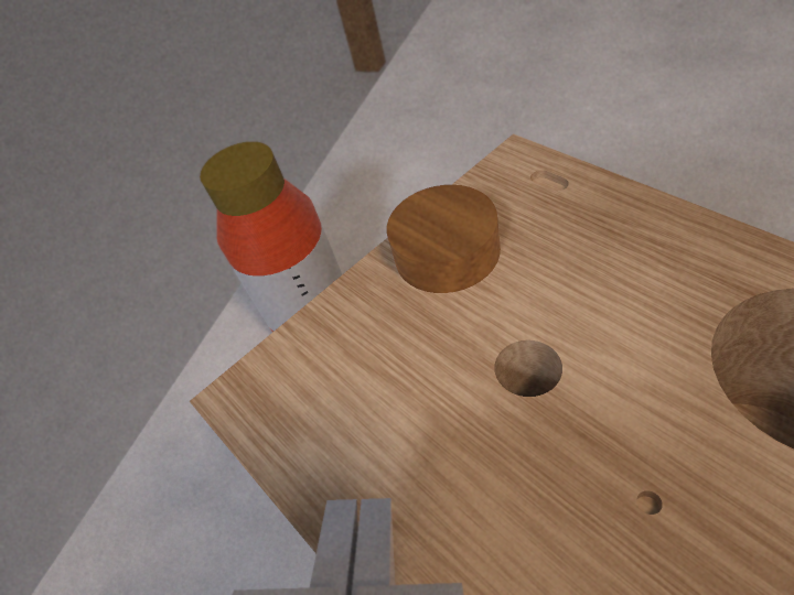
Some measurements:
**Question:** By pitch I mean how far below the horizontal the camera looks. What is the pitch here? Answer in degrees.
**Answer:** 49°.

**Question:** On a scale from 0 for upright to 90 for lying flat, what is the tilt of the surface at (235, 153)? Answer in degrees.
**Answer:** 90°.

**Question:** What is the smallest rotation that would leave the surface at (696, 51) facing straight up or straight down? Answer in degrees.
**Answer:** 0°.

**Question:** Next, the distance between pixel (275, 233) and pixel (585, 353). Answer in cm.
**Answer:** 13 cm.

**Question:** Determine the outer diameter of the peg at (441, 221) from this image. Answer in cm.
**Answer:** 4 cm.

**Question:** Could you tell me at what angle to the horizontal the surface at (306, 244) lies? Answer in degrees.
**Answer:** 90°.

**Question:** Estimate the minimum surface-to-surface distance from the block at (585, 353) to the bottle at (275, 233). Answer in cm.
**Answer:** 4 cm.

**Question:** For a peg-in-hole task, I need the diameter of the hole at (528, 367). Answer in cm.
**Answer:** 2 cm.

